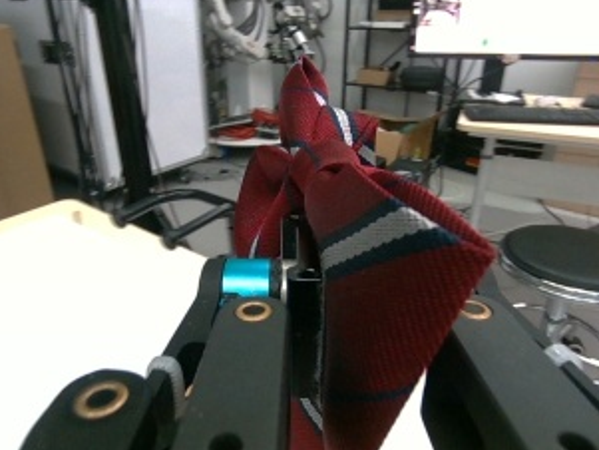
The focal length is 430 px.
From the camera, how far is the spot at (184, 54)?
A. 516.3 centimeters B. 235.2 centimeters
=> B. 235.2 centimeters
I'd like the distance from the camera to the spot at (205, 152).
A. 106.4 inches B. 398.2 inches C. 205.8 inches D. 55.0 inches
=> A. 106.4 inches
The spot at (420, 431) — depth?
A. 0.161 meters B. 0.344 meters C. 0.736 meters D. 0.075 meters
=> B. 0.344 meters
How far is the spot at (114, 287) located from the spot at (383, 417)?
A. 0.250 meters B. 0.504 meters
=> B. 0.504 meters
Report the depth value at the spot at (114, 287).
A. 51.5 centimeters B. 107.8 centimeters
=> A. 51.5 centimeters
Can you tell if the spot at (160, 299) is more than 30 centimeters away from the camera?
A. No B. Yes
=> B. Yes
